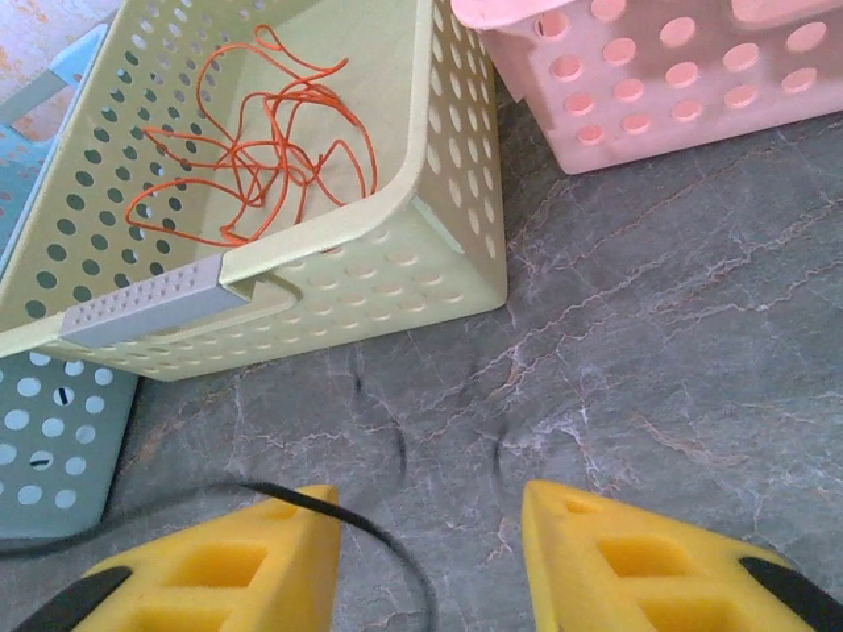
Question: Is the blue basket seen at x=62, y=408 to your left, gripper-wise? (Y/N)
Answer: Y.

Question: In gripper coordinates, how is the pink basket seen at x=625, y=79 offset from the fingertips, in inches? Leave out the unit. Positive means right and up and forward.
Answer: +2.3, +2.7, +3.7

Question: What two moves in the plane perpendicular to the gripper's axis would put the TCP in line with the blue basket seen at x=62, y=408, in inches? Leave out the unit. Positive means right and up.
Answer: -6.8, -2.9

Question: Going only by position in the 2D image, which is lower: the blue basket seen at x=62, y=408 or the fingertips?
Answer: The fingertips.

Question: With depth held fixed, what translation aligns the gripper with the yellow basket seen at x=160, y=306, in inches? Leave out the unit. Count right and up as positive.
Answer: -3.2, +0.3

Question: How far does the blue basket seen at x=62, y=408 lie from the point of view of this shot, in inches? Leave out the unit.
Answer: 9.5

